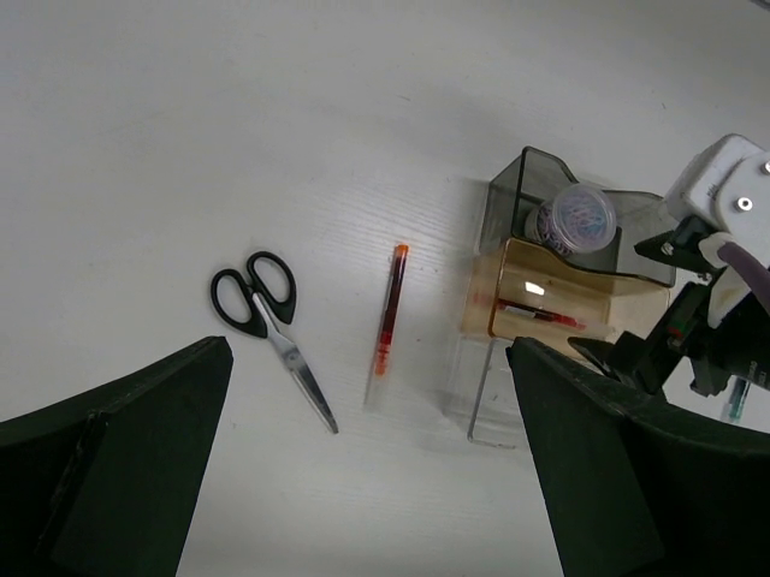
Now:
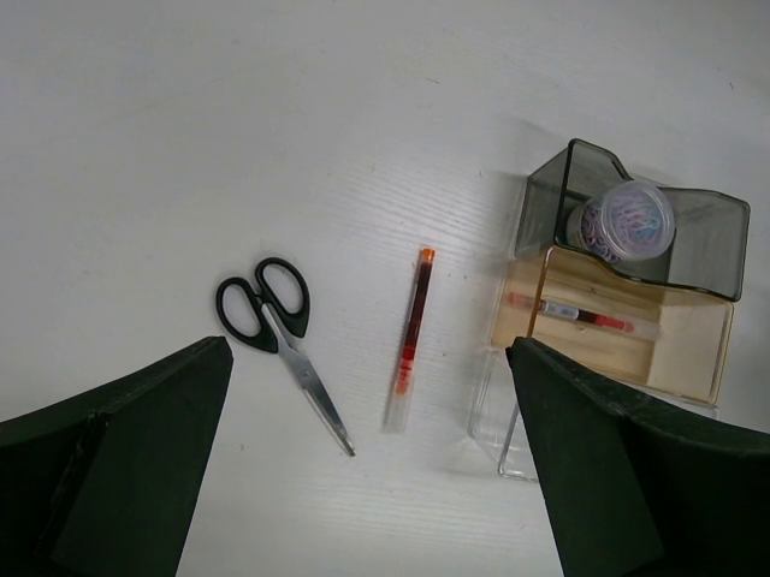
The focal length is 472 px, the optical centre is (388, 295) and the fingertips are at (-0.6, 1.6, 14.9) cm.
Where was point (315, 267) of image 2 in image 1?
[301, 260]
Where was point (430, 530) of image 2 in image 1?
[408, 501]
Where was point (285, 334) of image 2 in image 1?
[274, 321]
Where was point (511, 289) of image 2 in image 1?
[477, 281]
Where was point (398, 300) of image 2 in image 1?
[376, 290]
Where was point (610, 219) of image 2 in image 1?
[561, 217]
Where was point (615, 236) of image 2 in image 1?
[566, 231]
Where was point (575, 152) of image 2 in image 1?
[528, 158]
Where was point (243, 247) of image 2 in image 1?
[235, 242]
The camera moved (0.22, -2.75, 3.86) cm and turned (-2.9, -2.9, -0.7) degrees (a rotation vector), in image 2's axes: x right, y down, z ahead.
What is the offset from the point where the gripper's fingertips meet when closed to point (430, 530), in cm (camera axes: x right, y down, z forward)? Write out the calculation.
Match in image 1: (408, 501)
Lens distortion: small
Corrected for the turn = (408, 501) rotated by (2.9, 2.9, 0.7) degrees = (429, 474)
Parallax in y = 474 − 530 = -56 px
Pixels from centre = 474 − 295 = 179 px
Depth = (focal length × move down − pixels from centre × move ahead) ÷ parallax = (472 × (-2.75) − 179 × 3.86) ÷ (-56) = (-1298 − 690.94) ÷ (-56) = -1988.94 ÷ (-56) = 35.5 cm
Right of the camera ≈ 3.2 cm
Down from the camera ≈ 17.9 cm
Offset = (right, down, depth) − fingertips = (3.2, 17.9, 35.5) − (-0.6, 1.6, 14.9) = (3.8, 16.3, 20.6) cm
Would the fingertips close on that exact spot? no
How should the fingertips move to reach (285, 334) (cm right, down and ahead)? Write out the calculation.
Match in image 1: (274, 321)
Lens distortion: small
Corrected for the turn = (274, 321) rotated by (2.9, 2.9, 0.7) degrees = (299, 296)
Parallax in y = 296 − 334 = -38 px
Pixels from centre = 296 − 295 = 1 px
Depth = (focal length × move down − pixels from centre × move ahead) ÷ parallax = (472 × (-2.75) − 1 × 3.86) ÷ (-38) = (-1298 − 3.86) ÷ (-38) = -1301.86 ÷ (-38) = 34.3 cm
Right of the camera = (x − centre x) × depth ÷ focal length = (285 − 388) × 34.3 ÷ 472 = -7.5 cm
Down from the camera = (y − centre y) × depth ÷ focal length = (334 − 295) × 34.3 ÷ 472 = 2.8 cm
Offset = (right, down, depth) − fingertips = (-7.5, 2.8, 34.3) − (-0.6, 1.6, 14.9) = (-6.9, 1.2, 19.4) cm
Would the fingertips close on that exact spot? no
